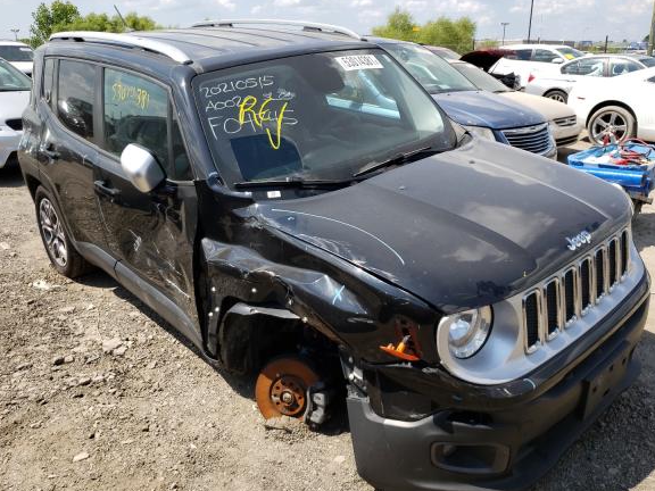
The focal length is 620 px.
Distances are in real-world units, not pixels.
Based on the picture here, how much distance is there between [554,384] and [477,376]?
363 mm

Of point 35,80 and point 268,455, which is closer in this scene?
point 268,455

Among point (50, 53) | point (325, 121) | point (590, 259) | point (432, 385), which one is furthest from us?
point (50, 53)

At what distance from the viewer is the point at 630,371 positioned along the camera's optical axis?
3099 millimetres

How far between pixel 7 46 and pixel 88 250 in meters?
12.3

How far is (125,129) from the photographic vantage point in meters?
3.64

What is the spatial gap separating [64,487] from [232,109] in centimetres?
198

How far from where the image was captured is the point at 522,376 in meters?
2.35

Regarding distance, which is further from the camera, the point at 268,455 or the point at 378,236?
the point at 268,455

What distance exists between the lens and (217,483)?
2898mm

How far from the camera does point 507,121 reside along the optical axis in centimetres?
691

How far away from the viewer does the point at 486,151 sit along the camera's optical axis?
3.55 meters

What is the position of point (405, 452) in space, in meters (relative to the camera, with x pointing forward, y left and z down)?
(2.47, -0.31, 0.82)

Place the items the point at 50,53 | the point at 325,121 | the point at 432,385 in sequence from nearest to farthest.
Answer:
the point at 432,385 < the point at 325,121 < the point at 50,53

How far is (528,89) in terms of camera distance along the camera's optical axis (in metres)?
12.8

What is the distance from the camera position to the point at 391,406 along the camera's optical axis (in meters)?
2.44

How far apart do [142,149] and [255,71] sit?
0.74 metres

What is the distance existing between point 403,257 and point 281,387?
1132 mm

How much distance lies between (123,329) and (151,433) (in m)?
1.28

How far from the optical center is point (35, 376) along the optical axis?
386 cm

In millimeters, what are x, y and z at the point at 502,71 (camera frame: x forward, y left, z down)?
(14360, -4019, -4021)

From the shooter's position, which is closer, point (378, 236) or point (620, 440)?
point (378, 236)

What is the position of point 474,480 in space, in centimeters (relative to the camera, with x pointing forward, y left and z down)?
(248, -58, 93)
